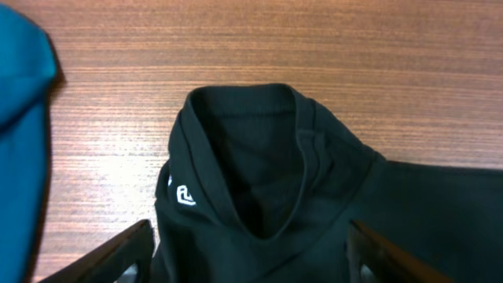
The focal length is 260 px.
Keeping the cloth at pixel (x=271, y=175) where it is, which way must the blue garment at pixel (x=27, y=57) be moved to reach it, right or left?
Right.
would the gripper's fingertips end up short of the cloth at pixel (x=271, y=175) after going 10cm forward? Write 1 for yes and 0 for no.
0
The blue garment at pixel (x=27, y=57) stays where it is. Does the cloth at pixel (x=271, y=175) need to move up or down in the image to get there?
Up.
